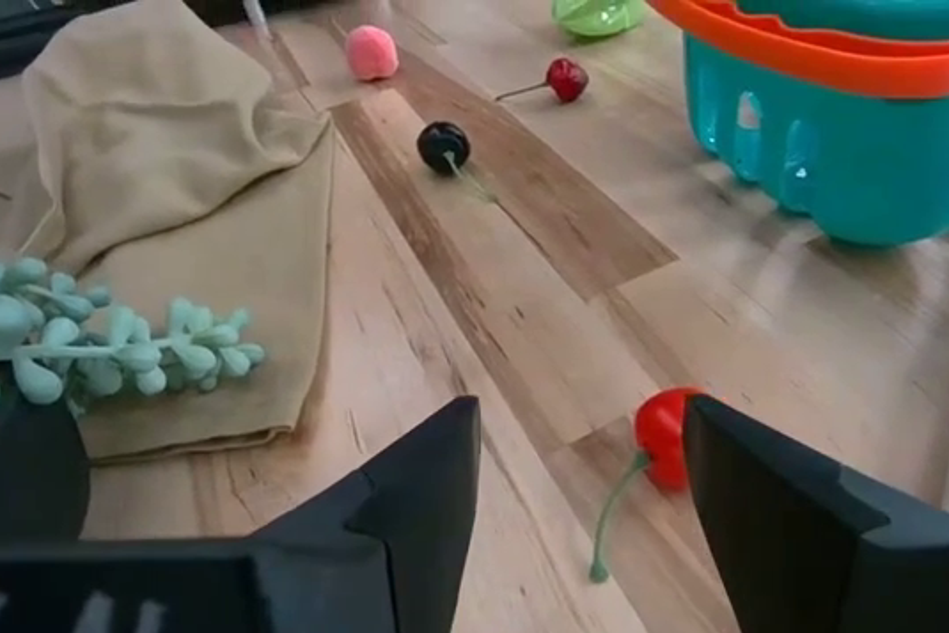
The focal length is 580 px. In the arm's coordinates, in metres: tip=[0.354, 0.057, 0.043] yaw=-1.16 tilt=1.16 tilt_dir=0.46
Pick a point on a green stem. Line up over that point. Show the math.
Green stem: at (616, 495)
Where the gripper would land: (601, 546)
Gap right in the image ~ 0.005 m
Gap up in the image ~ 0.014 m
Image right, in the arm's axes = (cos(yaw), sin(yaw)) = (cos(-1.16), sin(-1.16)) = (0.399, -0.917)
Image up, in the arm's axes = (-sin(yaw), cos(yaw)) = (0.917, 0.399)
Move = gap right * image right + gap up * image up = 0.005 * (0.399, -0.917) + 0.014 * (0.917, 0.399) = (0.015, 0.001) m
New position = tip + move = (0.354, 0.057) + (0.015, 0.001) = (0.369, 0.058) m
Distance to move = sqrt(0.015**2 + 0.001**2) = 0.015 m
Already lined up (within 0.02 m)? 0.015 < 0.02, so yes
